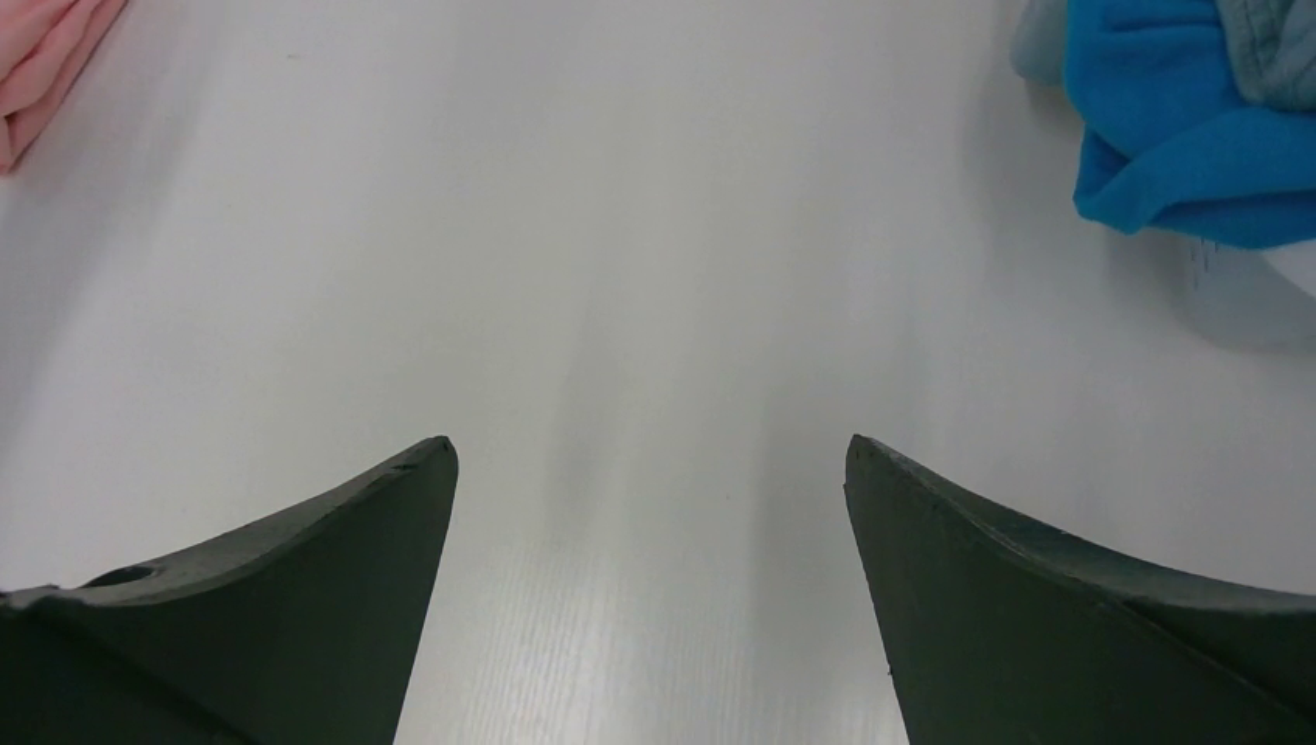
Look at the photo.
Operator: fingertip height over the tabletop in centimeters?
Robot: 13.2 cm
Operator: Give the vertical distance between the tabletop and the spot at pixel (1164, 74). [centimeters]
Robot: 11.1 cm
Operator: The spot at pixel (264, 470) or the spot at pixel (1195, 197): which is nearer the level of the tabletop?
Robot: the spot at pixel (264, 470)
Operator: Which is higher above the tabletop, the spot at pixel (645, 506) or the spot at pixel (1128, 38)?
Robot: the spot at pixel (1128, 38)
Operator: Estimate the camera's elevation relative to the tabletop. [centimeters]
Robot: 27.4 cm
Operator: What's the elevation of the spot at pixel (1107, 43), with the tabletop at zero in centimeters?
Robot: 11.3 cm
